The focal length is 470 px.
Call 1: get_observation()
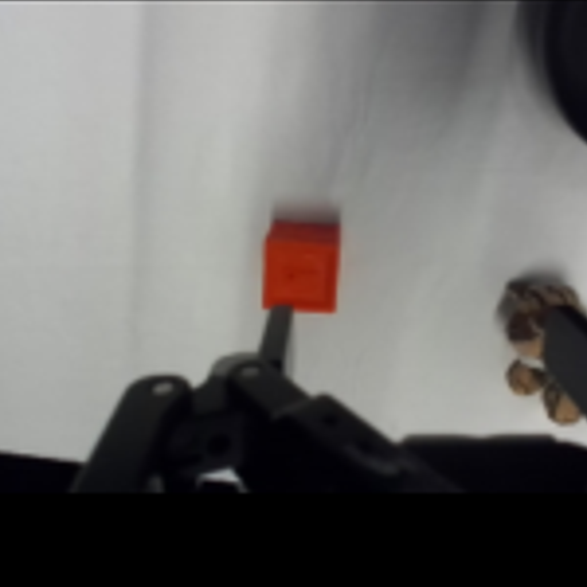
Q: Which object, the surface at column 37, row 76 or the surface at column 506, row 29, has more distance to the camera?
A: surface at column 37, row 76
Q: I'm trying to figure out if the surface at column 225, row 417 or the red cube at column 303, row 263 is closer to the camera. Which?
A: surface at column 225, row 417
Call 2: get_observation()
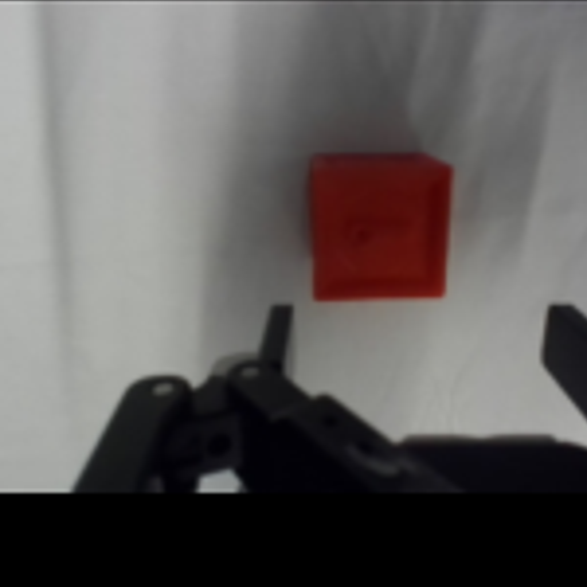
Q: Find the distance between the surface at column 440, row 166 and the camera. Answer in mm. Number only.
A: 172
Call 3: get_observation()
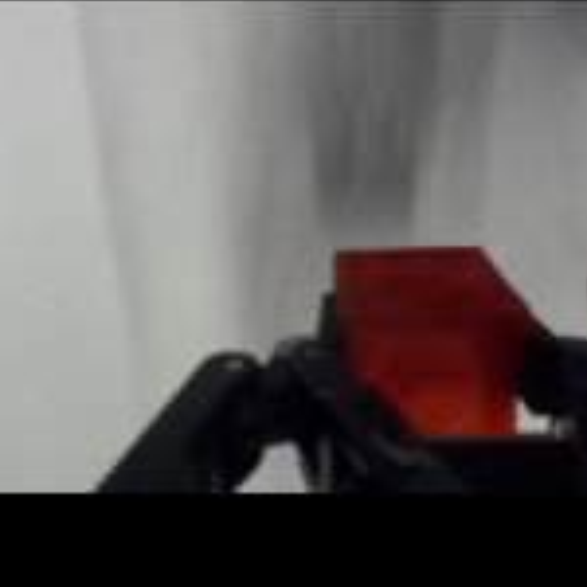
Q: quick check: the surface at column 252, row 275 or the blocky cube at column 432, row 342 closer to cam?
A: blocky cube at column 432, row 342
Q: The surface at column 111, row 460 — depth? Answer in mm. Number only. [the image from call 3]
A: 382
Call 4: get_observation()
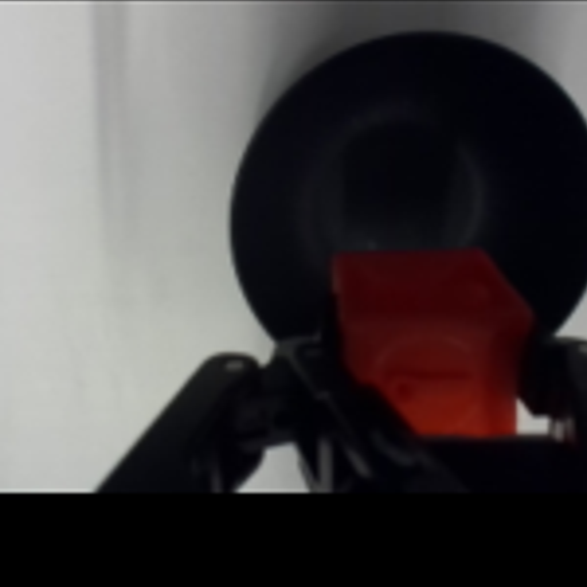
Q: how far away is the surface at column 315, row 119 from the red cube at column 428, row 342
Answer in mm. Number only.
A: 158
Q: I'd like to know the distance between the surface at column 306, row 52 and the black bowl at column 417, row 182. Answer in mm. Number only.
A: 93
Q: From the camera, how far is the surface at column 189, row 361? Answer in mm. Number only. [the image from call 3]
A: 344
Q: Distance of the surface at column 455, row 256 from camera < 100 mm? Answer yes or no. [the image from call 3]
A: no
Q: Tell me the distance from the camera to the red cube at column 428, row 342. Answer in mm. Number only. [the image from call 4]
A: 125
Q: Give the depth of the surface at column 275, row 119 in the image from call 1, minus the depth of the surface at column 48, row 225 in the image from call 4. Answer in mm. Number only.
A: 64
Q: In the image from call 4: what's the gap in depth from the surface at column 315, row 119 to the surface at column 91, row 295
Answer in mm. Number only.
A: 62
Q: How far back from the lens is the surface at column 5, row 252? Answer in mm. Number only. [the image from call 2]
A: 251
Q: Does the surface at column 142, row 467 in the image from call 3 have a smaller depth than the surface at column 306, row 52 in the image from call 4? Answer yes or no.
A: yes
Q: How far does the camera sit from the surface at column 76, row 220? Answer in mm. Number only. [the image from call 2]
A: 242
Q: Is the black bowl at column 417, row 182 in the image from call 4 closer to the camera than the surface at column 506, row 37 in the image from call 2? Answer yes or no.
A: no
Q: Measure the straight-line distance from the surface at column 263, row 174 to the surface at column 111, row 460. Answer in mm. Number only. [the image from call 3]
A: 248
